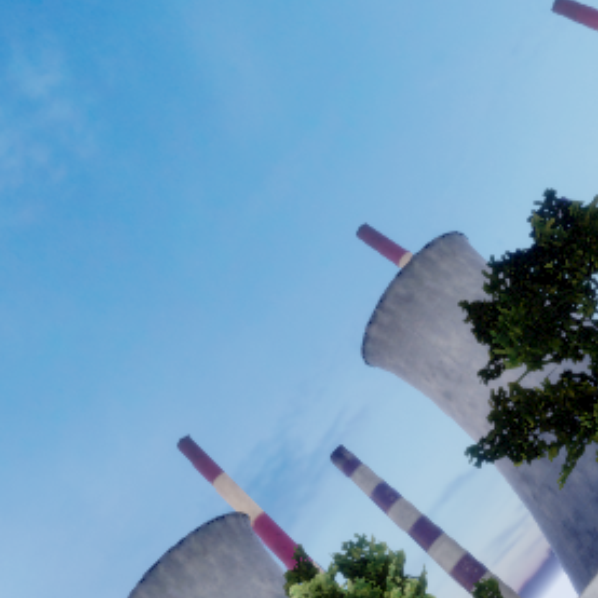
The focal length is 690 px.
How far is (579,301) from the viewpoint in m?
16.0

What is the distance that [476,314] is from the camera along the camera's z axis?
18.4 meters

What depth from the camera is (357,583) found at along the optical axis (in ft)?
51.8

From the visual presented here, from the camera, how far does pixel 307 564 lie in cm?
1670

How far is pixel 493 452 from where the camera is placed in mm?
17692
